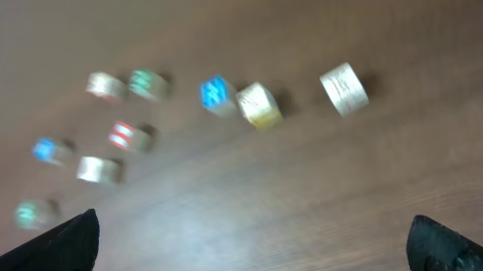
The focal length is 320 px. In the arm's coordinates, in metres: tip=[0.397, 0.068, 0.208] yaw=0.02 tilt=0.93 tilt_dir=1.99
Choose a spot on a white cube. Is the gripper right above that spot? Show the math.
White cube: pixel (340, 82)
Where the gripper would land: (368, 243)
Gap right in the picture ~ -0.003 m
Gap up in the picture ~ 0.139 m
Picture right, in the arm's axes = (cos(yaw), sin(yaw)) = (cos(0.02), sin(0.02)) = (1.000, 0.020)
Picture up, in the arm's axes = (-sin(yaw), cos(yaw)) = (-0.020, 1.000)
Move = gap right * picture right + gap up * picture up = -0.003 * (1.000, 0.020) + 0.139 * (-0.020, 1.000) = (-0.006, 0.139) m
Target = tip + move = (0.397, 0.068) + (-0.006, 0.139) = (0.391, 0.207) m
Distance to move = sqrt((-0.006)**2 + 0.139**2) = 0.139 m
Lined up (within 0.02 m)? 0.139 >= 0.02, so no
